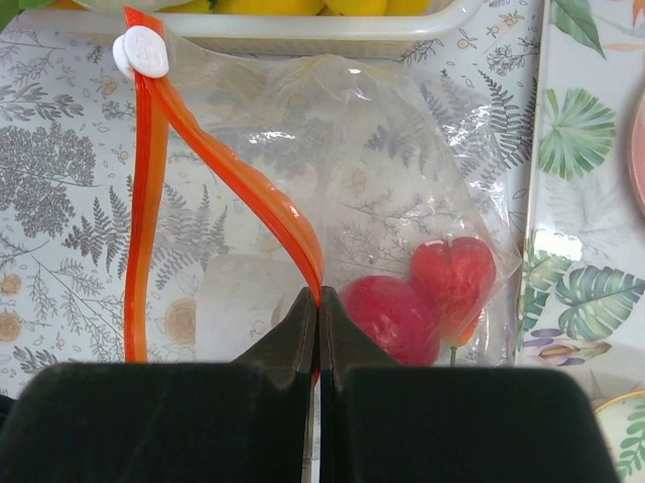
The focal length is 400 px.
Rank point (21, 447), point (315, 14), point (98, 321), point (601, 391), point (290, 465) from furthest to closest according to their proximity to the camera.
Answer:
point (98, 321)
point (601, 391)
point (315, 14)
point (290, 465)
point (21, 447)

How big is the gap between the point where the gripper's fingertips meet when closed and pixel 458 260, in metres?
0.179

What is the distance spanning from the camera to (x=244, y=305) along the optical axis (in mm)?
335

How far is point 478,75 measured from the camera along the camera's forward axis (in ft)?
1.054

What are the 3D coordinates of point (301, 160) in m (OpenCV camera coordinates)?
(-0.018, -0.072, 0.336)

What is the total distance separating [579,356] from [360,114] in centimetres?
25.8

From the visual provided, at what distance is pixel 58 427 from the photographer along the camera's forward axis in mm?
31

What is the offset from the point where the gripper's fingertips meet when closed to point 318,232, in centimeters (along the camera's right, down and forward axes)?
(-0.2, -3.0, 18.3)

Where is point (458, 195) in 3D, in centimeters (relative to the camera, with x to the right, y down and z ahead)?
(10.9, -4.1, 32.0)

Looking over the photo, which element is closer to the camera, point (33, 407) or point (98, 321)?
point (33, 407)

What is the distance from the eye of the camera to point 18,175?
36.6 cm

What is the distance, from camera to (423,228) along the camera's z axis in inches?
12.70

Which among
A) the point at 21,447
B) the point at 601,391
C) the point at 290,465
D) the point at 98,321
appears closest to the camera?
the point at 21,447

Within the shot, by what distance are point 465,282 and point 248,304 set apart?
0.572ft

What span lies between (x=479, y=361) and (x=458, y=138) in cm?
18.1

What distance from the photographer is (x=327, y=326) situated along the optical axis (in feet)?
0.339

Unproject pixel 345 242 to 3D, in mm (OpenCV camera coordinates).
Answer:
(18, -3, 330)

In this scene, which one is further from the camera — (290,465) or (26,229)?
(26,229)

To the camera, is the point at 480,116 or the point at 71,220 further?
the point at 71,220

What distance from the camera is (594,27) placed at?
307 millimetres

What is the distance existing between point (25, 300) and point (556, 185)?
47.0cm

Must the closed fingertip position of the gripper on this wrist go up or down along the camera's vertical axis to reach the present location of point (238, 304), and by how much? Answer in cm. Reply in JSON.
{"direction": "down", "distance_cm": 3.1}

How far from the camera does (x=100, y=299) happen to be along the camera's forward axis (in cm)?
35.3

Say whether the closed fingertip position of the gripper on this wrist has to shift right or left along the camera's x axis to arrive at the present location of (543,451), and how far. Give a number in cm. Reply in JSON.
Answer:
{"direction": "right", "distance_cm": 1.8}

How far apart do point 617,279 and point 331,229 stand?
22.3cm

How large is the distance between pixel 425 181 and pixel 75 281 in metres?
0.322

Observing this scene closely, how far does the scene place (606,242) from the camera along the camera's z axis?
0.300 meters
